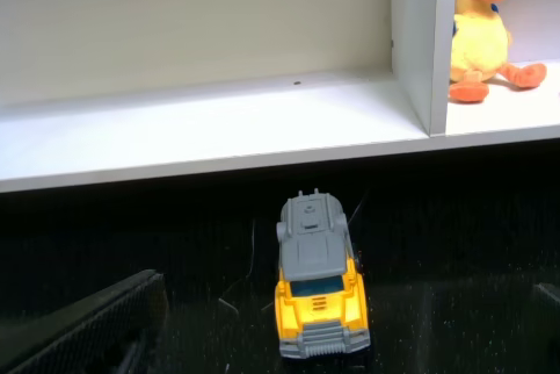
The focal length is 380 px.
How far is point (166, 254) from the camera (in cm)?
35.1
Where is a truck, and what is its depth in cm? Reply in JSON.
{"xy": [319, 289], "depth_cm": 22.9}
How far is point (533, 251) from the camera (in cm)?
30.5
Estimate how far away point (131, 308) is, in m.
0.083
